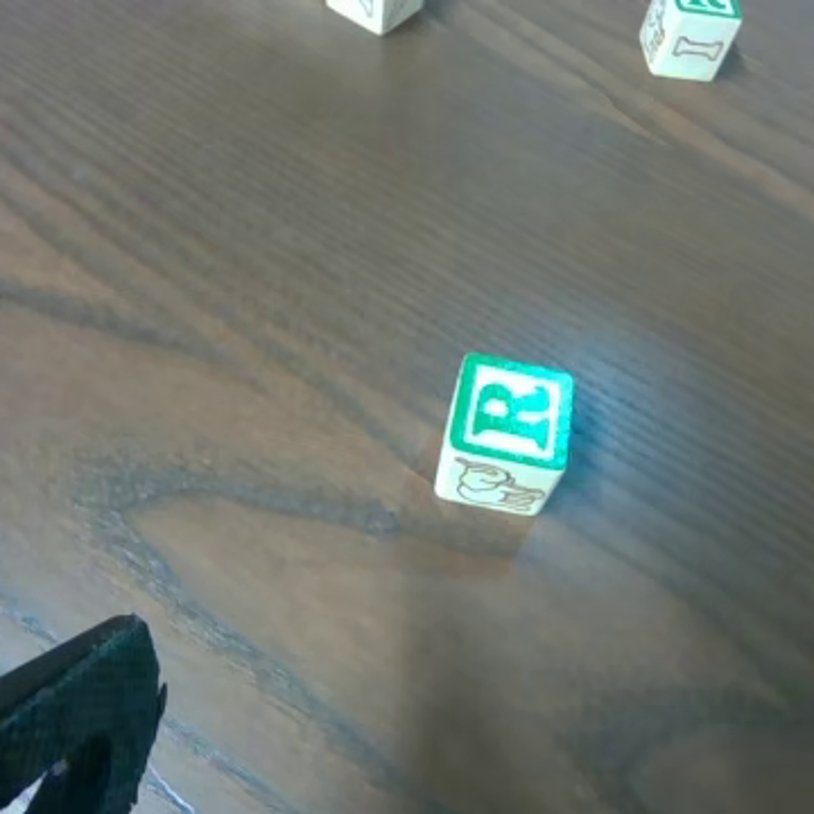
What would you say the width of the block at 512,410 is in centimeters? Reply in plain English.
About 3.0 centimetres across.

What's the distance from my viewpoint to the block at 512,410 in centimeters? Reply in plain English.
18.7 centimetres or so.

